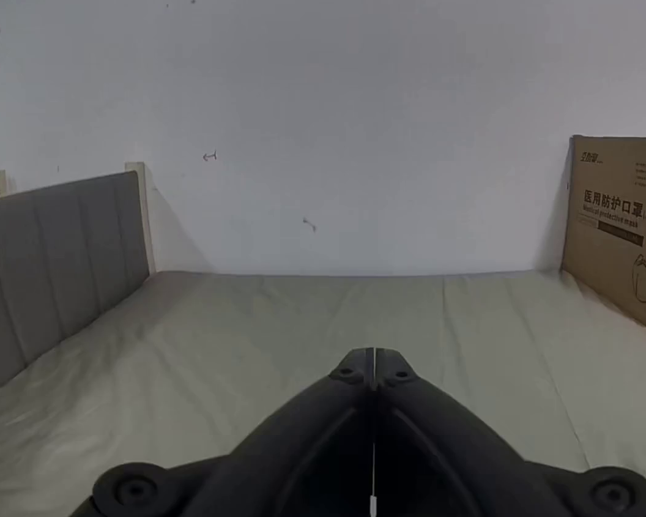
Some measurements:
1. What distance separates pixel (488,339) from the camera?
723 mm
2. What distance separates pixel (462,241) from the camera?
1111 mm
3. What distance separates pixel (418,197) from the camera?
1078 mm
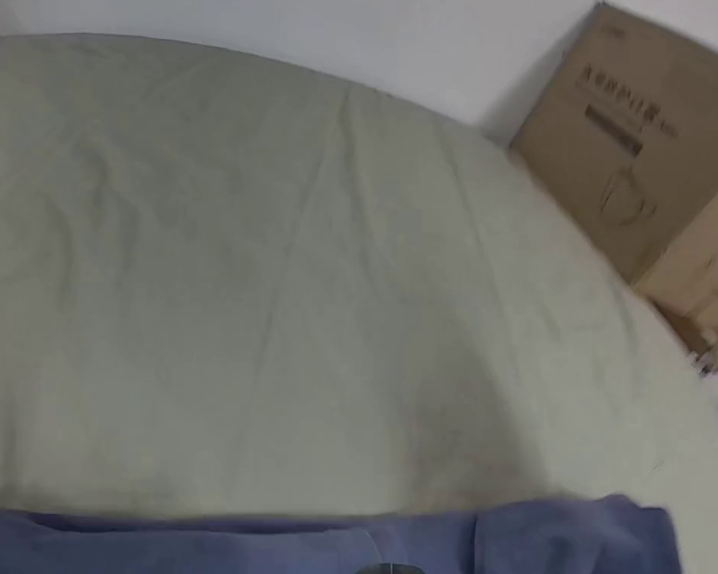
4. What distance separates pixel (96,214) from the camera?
322 mm
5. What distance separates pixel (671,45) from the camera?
691 mm
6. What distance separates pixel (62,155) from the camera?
369 mm
